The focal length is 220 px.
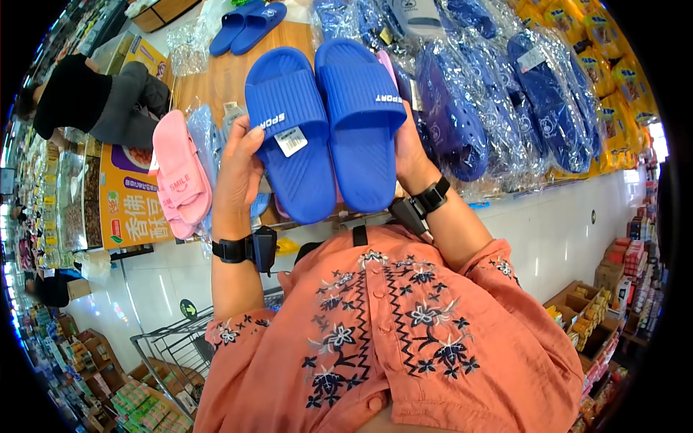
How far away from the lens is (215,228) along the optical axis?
29.1 centimetres

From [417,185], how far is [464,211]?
0.090 meters

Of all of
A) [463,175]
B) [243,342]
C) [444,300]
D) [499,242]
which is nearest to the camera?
[444,300]

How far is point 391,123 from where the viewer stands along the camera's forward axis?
0.303 metres

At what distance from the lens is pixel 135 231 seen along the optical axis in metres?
0.914

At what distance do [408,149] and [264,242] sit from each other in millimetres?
255

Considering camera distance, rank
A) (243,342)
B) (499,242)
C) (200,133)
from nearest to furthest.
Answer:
(243,342), (499,242), (200,133)

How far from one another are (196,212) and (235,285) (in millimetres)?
221

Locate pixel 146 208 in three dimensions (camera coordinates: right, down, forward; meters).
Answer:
(-1.189, -0.037, 1.033)

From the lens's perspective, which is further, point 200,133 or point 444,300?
point 200,133

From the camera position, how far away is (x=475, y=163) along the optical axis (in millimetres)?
311

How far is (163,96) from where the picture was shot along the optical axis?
918 millimetres

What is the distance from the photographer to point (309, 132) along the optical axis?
30.8 cm

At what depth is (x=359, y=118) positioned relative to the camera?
0.988ft

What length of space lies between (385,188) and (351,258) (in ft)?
0.385

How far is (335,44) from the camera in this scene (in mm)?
262

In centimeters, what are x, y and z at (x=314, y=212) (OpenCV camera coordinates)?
(-2.9, -0.3, 33.6)

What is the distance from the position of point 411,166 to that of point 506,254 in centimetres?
22.3

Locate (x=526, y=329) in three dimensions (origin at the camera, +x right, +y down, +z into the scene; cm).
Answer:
(17.6, 10.4, 12.3)

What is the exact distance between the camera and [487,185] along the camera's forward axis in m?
0.424

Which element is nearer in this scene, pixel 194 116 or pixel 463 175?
pixel 463 175

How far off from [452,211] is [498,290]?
150 mm

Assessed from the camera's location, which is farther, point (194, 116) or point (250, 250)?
point (194, 116)
